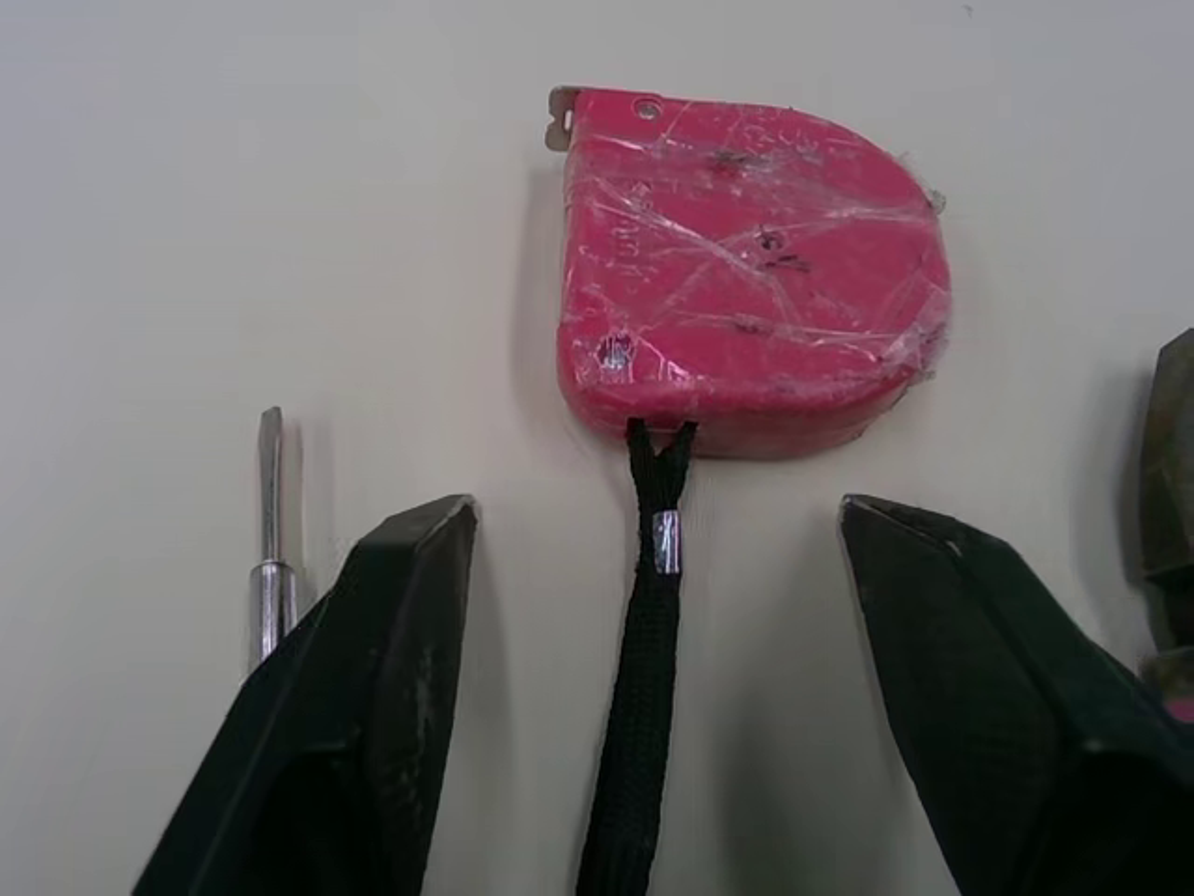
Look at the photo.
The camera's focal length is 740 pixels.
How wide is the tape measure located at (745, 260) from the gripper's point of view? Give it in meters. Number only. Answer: 0.055
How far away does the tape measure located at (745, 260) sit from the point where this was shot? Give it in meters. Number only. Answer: 0.104
